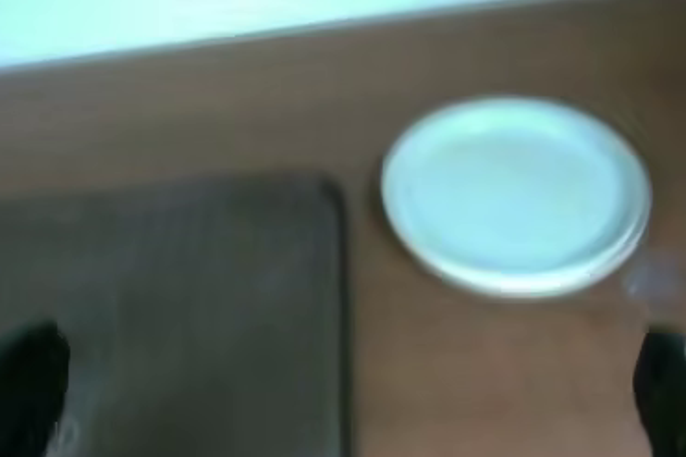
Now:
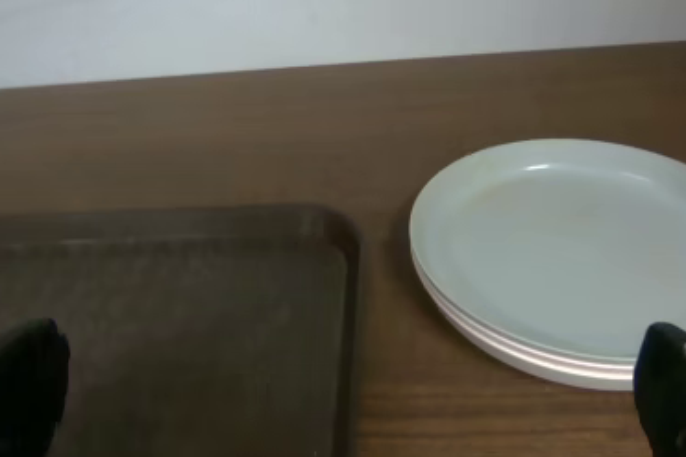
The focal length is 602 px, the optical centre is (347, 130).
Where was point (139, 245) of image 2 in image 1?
[173, 206]
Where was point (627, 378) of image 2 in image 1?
[535, 286]
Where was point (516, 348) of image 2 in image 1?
[462, 271]
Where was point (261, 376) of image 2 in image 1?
[283, 302]
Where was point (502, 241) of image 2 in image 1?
[453, 187]
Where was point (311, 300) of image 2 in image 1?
[313, 243]
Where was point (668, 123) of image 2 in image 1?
[590, 72]
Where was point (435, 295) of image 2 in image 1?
[404, 236]
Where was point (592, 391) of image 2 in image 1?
[513, 295]
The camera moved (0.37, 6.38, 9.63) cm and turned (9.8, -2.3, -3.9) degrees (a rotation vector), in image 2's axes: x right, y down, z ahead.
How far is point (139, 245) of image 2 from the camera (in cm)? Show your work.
Same point in image 1: (173, 206)
Lens distortion: small
With the camera's turn undone = (173, 206) rotated by (-9.8, 2.3, 3.9) degrees = (185, 301)
Parallax in y = 301 − 245 = 56 px
Pixels from centre = 301 − 130 = 171 px
Depth = (focal length × move down − pixels from centre × move ahead) / parallax = (602 × 6.38 − 171 × 9.63) / 56 = (3840.76 − 1646.73) / 56 = 2194.03 / 56 = 39.2 cm
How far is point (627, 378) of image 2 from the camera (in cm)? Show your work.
Same point in image 1: (535, 286)
Lens distortion: small
With the camera's turn undone = (535, 286) rotated by (-9.8, 2.3, 3.9) degrees = (559, 420)
Parallax in x = 559 − 627 = -68 px
Pixels from centre = 559 − 347 = 212 px
Depth = (focal length × move right − pixels from centre × move ahead) / parallax = (602 × 0.37 − 212 × 9.63) / (-68) = (222.74 − 2041.56) / (-68) = -1818.82 / (-68) = 26.7 cm
